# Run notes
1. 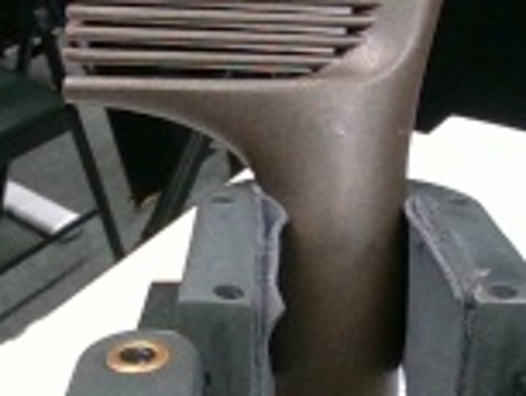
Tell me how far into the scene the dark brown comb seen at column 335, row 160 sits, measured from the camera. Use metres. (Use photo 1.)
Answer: around 0.098 metres
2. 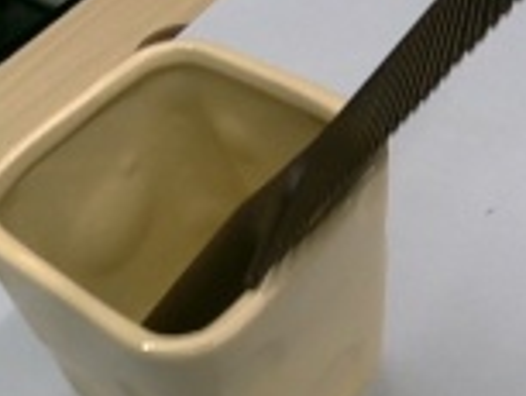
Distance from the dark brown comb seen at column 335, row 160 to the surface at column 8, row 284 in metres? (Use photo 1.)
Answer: around 1.393 metres
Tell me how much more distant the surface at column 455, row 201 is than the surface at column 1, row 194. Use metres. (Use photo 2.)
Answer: around 0.118 metres
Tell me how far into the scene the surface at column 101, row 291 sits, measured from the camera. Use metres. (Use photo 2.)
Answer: around 0.231 metres
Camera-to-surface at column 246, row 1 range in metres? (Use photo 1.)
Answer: around 0.100 metres
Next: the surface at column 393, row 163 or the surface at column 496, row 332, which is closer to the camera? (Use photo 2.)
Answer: the surface at column 496, row 332
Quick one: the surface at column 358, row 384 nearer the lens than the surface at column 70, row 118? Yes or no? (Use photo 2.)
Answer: no
